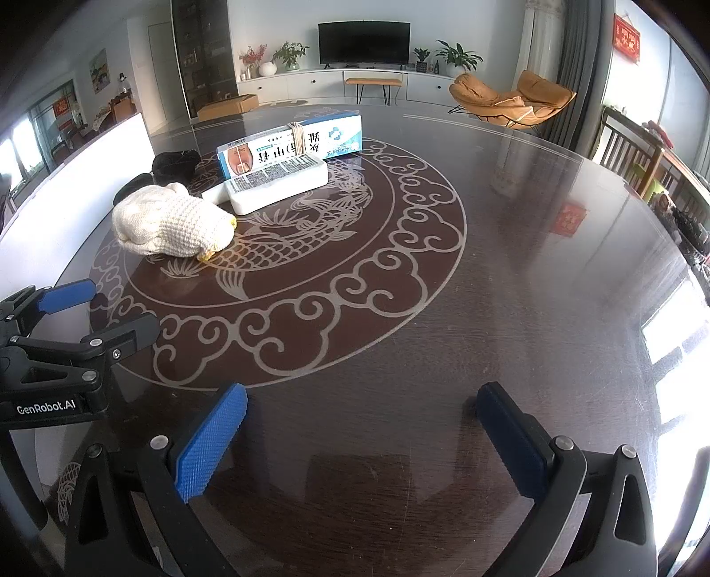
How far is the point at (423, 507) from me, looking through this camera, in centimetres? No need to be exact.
roughly 9 cm
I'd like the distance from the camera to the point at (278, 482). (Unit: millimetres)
roughly 97 mm
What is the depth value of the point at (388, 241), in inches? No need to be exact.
roughly 7 in
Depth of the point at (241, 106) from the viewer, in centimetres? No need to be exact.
roughly 202 cm
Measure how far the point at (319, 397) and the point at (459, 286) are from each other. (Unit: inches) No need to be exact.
roughly 4 in
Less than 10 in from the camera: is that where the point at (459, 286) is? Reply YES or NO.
YES
